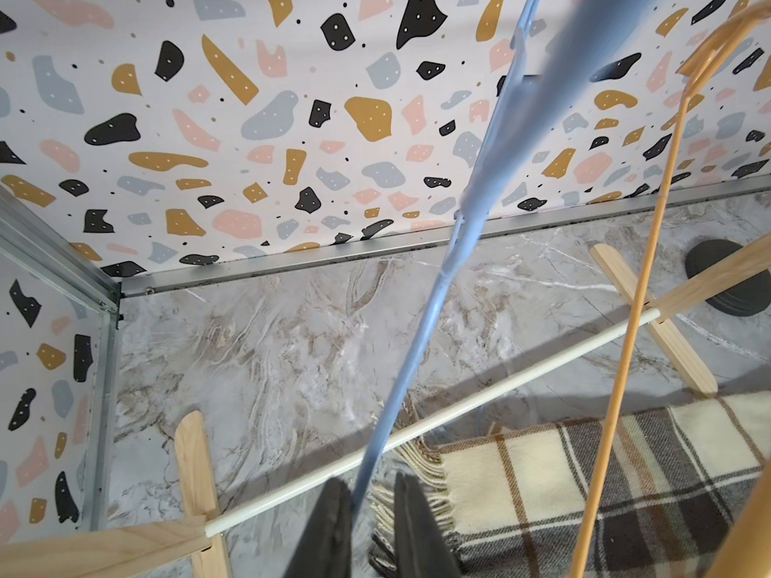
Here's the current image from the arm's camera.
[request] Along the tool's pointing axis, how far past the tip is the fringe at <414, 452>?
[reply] The fringe at <414, 452>: 21.7 cm.
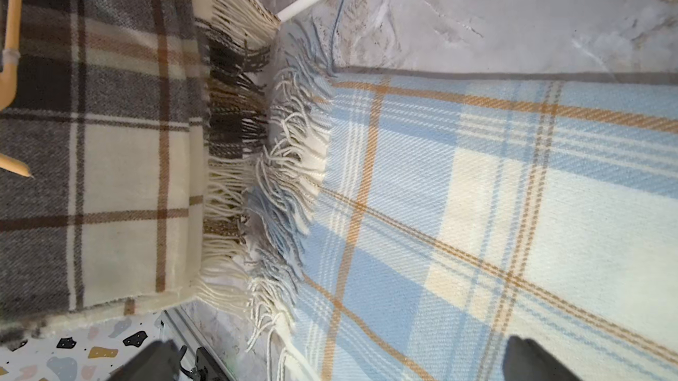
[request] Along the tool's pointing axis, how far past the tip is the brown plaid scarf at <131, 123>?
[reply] The brown plaid scarf at <131, 123>: 21.0 cm.
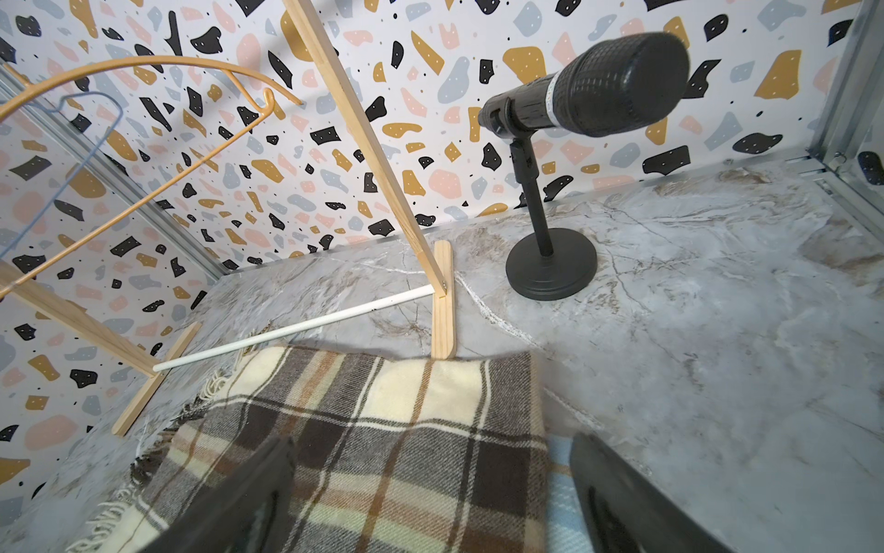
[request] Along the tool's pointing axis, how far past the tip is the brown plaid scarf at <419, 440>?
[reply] The brown plaid scarf at <419, 440>: 12.3 cm.
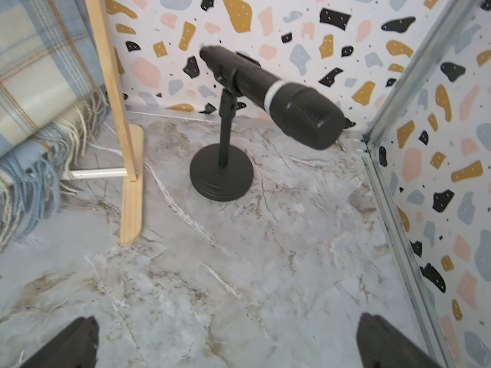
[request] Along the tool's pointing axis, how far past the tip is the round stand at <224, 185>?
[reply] The round stand at <224, 185>: 32.9 cm.
